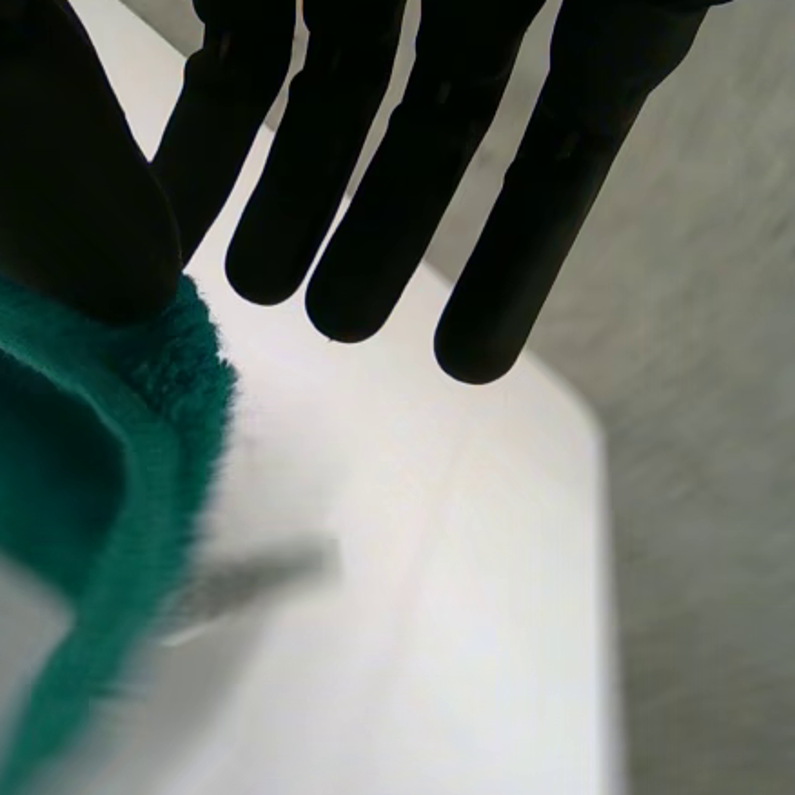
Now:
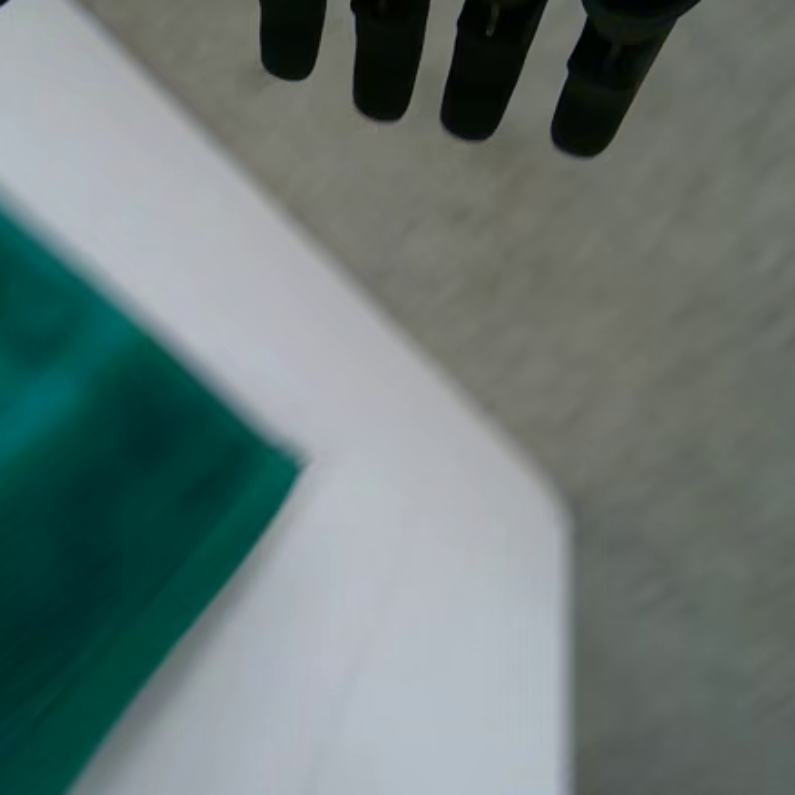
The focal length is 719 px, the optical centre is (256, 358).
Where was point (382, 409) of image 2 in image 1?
[423, 340]
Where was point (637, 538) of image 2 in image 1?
[663, 443]
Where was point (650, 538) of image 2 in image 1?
[675, 442]
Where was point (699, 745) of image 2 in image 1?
[729, 625]
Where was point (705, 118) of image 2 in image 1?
[706, 50]
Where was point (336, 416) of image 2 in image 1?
[385, 348]
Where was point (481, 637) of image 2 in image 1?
[525, 525]
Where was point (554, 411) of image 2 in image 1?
[580, 332]
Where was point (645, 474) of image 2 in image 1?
[667, 384]
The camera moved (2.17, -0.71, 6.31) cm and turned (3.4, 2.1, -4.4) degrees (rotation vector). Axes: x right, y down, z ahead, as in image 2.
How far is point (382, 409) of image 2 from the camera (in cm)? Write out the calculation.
In image 1: (423, 340)
Lens distortion: small
Corrected for the turn = (423, 340) rotated by (-3.4, -2.1, 4.4) degrees = (395, 394)
Shift in y = 394 - 409 = -15 px
Pixels from centre = 394 - 358 = 36 px
Depth = (focal length * move down - pixels from centre * move ahead) / shift = (719 * (-0.71) - 36 * 6.31) / (-15) = (-510.49 - 227.16) / (-15) = -737.65 / (-15) = 49.2 cm
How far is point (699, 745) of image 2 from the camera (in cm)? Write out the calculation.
In image 1: (729, 625)
Lens distortion: small
Corrected for the turn = (729, 625) rotated by (-3.4, -2.1, 4.4) degrees = (680, 703)
Shift in y = 703 - 745 = -42 px
Pixels from centre = 703 - 358 = 345 px
Depth = (focal length * move down - pixels from centre * move ahead) / shift = (719 * (-0.71) - 345 * 6.31) / (-42) = (-510.49 - 2176.95) / (-42) = -2687.44 / (-42) = 64.0 cm
